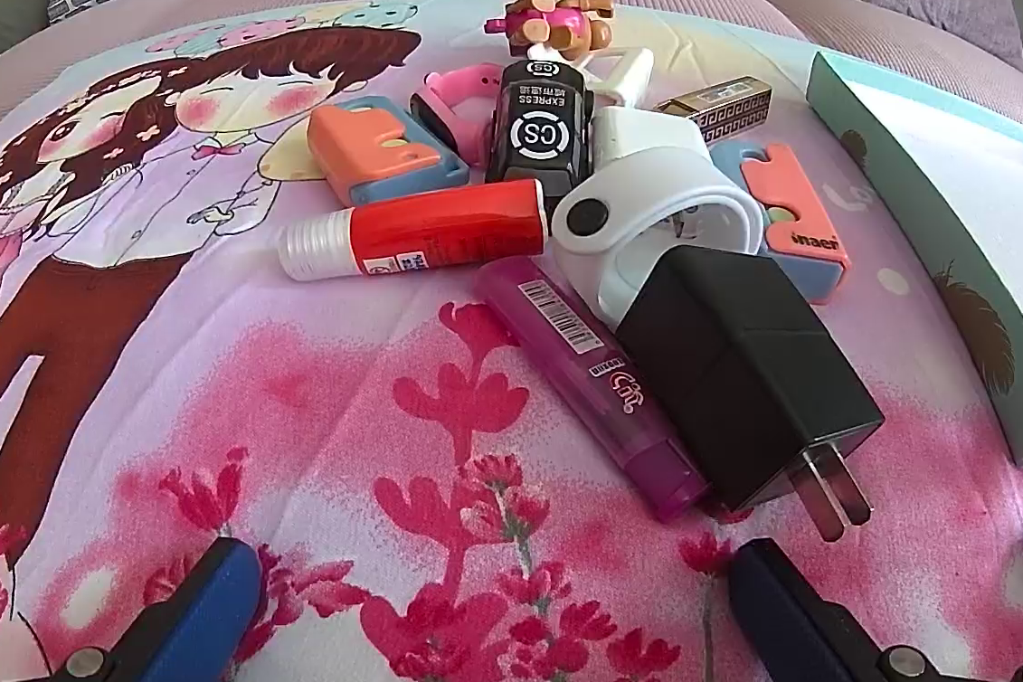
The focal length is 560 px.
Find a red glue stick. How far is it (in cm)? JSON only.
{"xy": [456, 226], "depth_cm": 14.2}
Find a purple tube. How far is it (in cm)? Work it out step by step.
Pixel: (551, 324)
Opposite edges: (567, 402), (625, 356)
Apparent size = √((625 − 567)² + (402 − 356)²) = 74 px
True size ≈ 1.8 cm
Depth = focal length × true size / apparent size = 560 × 1.8 / 74 = 13.6 cm
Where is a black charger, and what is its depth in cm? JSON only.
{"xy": [767, 405], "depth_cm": 9.4}
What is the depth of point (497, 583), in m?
0.103
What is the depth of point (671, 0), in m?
0.395
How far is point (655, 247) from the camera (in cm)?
12.2
